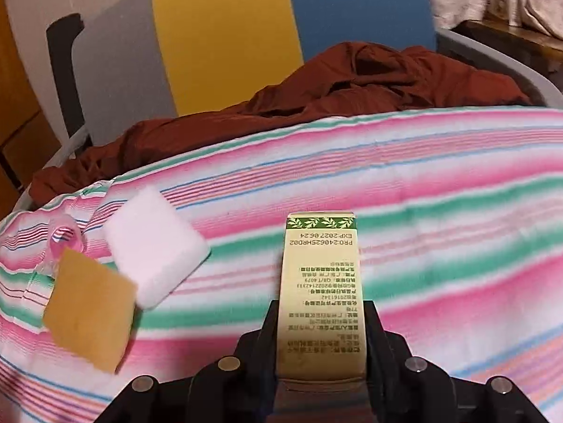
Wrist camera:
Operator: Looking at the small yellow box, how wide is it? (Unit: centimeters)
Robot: Approximately 3.0 cm.
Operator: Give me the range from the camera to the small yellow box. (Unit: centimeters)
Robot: Approximately 10.1 cm.
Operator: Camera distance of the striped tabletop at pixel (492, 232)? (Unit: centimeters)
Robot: Approximately 14.9 cm.
